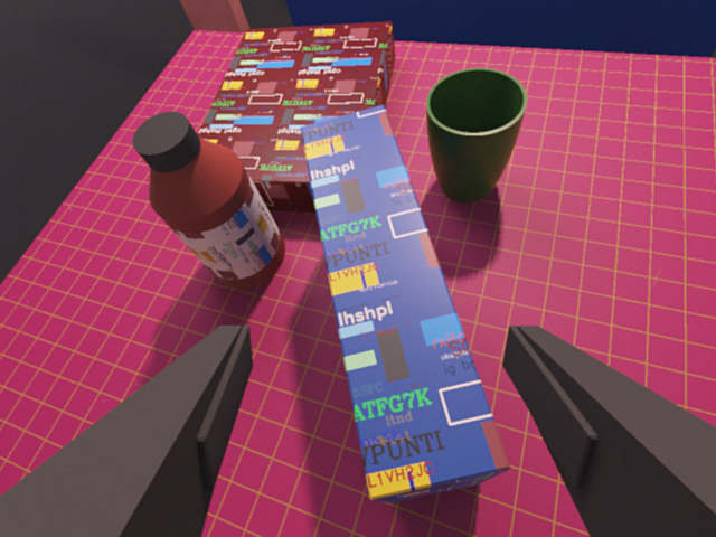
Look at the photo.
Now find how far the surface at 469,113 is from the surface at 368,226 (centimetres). About 15.4 centimetres
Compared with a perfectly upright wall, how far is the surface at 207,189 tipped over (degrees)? About 33 deg
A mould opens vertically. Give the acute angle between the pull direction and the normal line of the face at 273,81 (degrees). About 0 deg
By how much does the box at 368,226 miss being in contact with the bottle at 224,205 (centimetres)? About 3.9 centimetres
